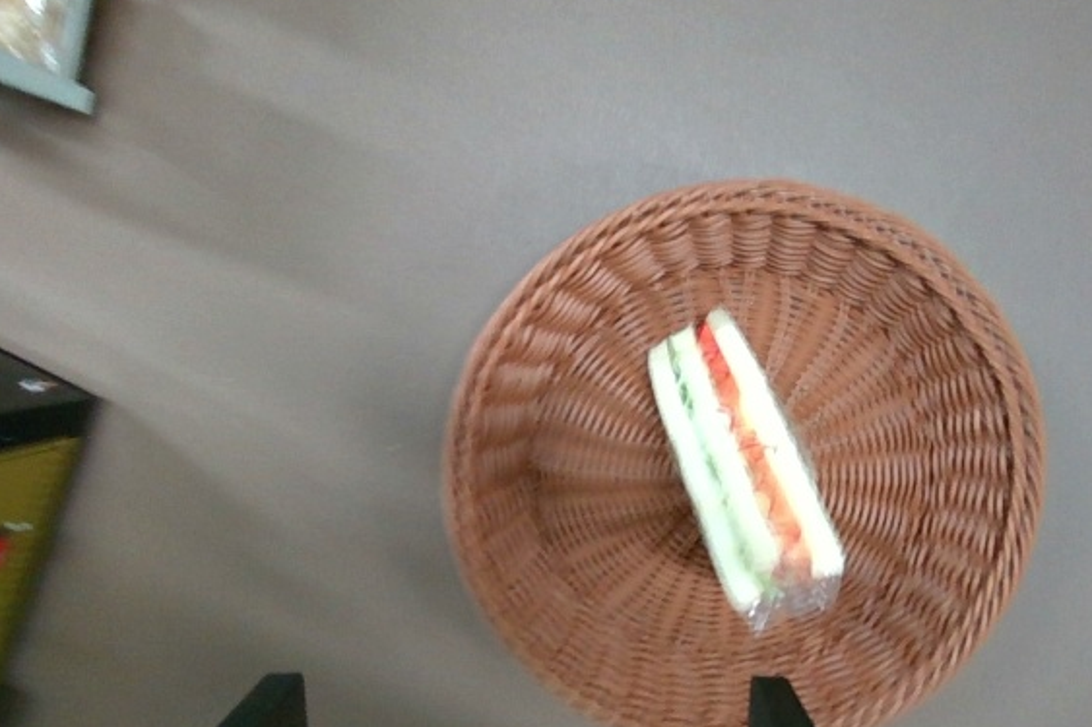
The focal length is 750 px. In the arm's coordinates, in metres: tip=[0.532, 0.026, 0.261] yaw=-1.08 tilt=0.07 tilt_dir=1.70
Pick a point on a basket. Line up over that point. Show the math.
Basket: at (897, 367)
Where the gripper would land: (597, 475)
Error right in the picture ≈ 0.161 m
Error up in the picture ≈ 0.059 m
Picture right, in the arm's axes = (cos(yaw), sin(yaw)) = (cos(-1.08), sin(-1.08)) = (0.471, -0.882)
Picture up, in the arm's axes = (-sin(yaw), cos(yaw)) = (0.882, 0.471)
Move = error right × picture right + error up × picture up = 0.161 × (0.471, -0.882) + 0.059 × (0.882, 0.471) = (0.128, -0.114) m
Goal = tip + move = (0.532, 0.026) + (0.128, -0.114) = (0.660, -0.088) m
Length of the move = √(0.128² + (-0.114)²) = 0.171 m
Lined up before the move (within 0.02 m)? 0.171 ≥ 0.02, so no
